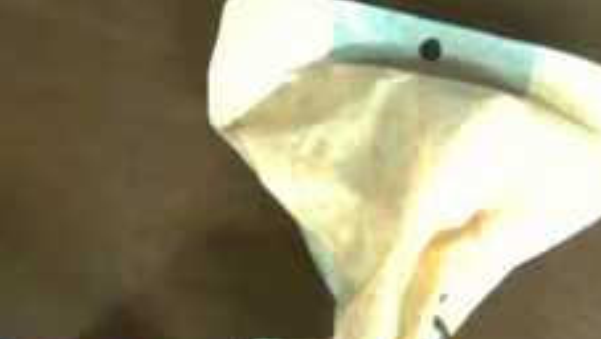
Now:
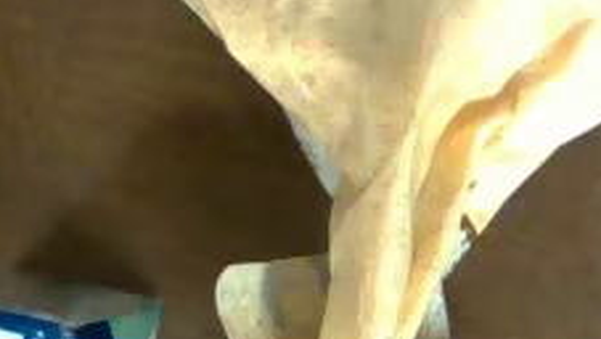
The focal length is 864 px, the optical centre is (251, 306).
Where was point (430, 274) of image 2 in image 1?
out of view
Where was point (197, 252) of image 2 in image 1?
[225, 337]
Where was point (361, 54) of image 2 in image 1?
[363, 189]
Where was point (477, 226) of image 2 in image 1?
[450, 328]
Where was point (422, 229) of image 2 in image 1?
[405, 321]
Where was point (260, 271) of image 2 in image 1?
out of view
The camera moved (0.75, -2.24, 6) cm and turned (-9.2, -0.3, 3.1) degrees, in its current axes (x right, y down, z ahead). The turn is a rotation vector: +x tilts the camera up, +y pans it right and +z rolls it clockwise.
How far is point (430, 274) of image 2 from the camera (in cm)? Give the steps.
Same point in image 1: out of view, so can't triangulate
Estimated depth ≈ 19.6 cm
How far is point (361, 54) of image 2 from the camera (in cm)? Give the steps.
Same point in image 1: (363, 189)
Lens distortion: small
Without the rotation = (363, 189) rotated by (9.2, 0.3, -3.1) degrees = (361, 37)
Disparity in y = 37 − 54 = -17 px
Pixels from centre = 37 − 306 = -269 px
Depth = (focal length × move down − pixels from centre × move ahead) / disparity = (864 × (-2.24) − (-269) × 6) / (-17) = (-1935.36 − (-1614)) / (-17) = -321.36 / (-17) = 18.9 cm
